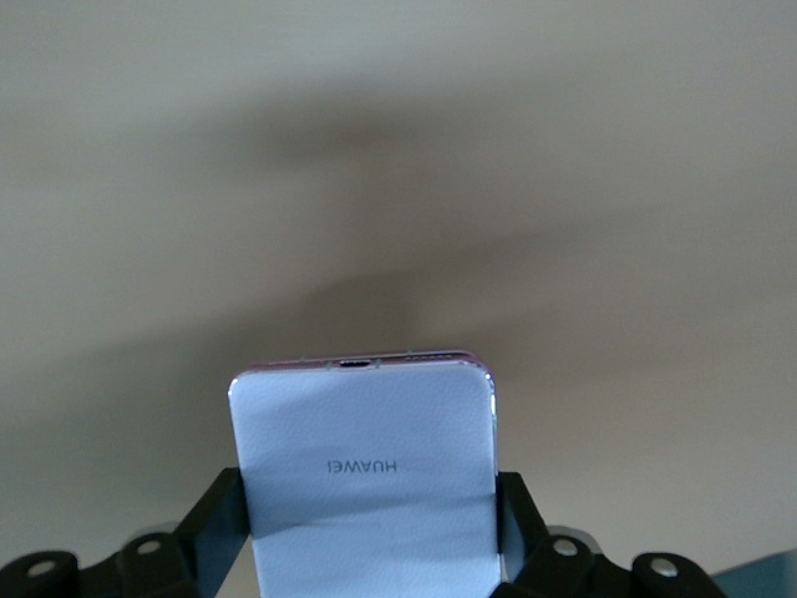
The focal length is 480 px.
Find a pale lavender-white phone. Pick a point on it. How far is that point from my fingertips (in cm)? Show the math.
Where the fingertips would meet: at (372, 486), depth ~ 16.4 cm
Pale lavender-white phone: at (366, 454), depth ~ 13.1 cm
Ahead = object depth - fingertip depth = 13.1 - 16.4 = -3.3 cm
Right of the fingertips ~ 0.1 cm
Down from the fingertips ~ -2.2 cm
Distance = sqrt(ahead**2 + right**2 + down**2) = sqrt((-3.3)**2 + 0.1**2 + (-2.2)**2) = 4.0 cm
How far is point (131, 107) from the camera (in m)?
0.181
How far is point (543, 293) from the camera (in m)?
0.234
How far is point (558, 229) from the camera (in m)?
0.221
